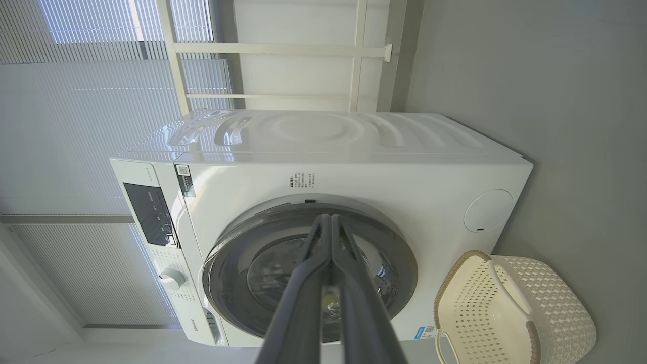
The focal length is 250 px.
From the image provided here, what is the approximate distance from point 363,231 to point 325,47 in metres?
0.863

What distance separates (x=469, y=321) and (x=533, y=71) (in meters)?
0.569

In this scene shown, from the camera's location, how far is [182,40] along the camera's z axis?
1048mm

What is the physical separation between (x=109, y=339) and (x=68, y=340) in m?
0.331

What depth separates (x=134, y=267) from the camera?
166.3cm

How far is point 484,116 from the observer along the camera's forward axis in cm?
62.2

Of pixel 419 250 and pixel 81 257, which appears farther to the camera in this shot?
pixel 81 257

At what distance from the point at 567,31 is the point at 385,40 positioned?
820 mm

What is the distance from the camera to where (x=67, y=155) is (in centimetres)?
128.0

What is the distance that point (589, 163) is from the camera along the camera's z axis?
370 millimetres

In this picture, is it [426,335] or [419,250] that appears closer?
[419,250]

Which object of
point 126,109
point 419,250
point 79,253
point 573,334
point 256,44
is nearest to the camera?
point 573,334

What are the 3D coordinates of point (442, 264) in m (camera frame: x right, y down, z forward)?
(0.276, 0.193, 0.568)

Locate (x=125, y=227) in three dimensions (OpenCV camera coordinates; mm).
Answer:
(-1232, 290, 1506)

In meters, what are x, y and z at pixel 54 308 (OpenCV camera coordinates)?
(-1.995, 0.949, 1.711)

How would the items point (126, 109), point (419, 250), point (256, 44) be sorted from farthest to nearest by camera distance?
point (126, 109) → point (256, 44) → point (419, 250)

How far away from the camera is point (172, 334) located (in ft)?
6.423

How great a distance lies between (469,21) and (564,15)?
32.3 centimetres

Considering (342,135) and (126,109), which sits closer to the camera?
(342,135)

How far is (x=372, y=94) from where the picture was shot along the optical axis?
1.171m

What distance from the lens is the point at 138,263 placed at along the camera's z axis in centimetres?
164.6

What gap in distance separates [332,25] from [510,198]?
38.29 inches

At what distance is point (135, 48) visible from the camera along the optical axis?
3.524 ft
